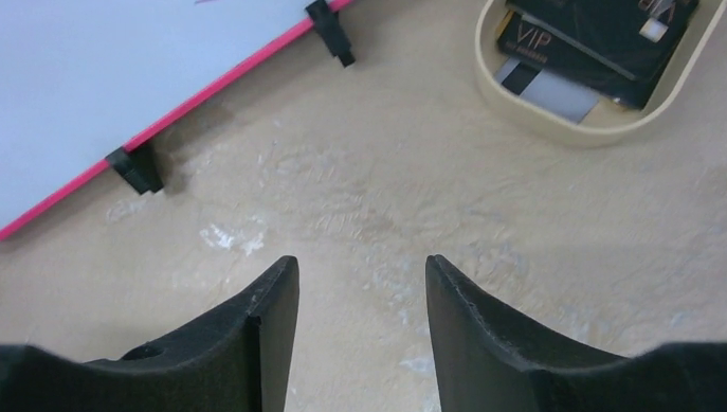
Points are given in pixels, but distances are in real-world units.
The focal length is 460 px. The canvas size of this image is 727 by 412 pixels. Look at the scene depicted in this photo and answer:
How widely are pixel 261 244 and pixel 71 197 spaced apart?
150 millimetres

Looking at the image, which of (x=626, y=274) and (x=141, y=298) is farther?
(x=141, y=298)

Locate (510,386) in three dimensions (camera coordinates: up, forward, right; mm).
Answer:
(-25, 62, 20)

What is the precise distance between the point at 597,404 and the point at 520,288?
22.5 cm

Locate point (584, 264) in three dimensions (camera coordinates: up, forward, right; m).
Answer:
(-0.033, 0.254, 0.123)

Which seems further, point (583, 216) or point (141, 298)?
point (141, 298)

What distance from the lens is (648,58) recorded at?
9.66 inches

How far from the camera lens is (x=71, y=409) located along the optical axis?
40 mm

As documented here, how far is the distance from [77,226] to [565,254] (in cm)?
32.2

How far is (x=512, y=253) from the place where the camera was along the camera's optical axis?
0.860ft

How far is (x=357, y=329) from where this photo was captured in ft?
0.903

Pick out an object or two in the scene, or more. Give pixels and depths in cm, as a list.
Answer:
- oval beige tray (596,133): 23.4 cm
- pale card (558,93): 25.9 cm

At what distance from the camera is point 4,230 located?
0.309 meters

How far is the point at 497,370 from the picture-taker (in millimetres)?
68

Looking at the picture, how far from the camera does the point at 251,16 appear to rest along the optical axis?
0.852ft

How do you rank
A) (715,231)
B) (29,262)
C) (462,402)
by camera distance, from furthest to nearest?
(29,262), (715,231), (462,402)

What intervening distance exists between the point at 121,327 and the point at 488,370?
0.994ft

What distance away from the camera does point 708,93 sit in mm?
251
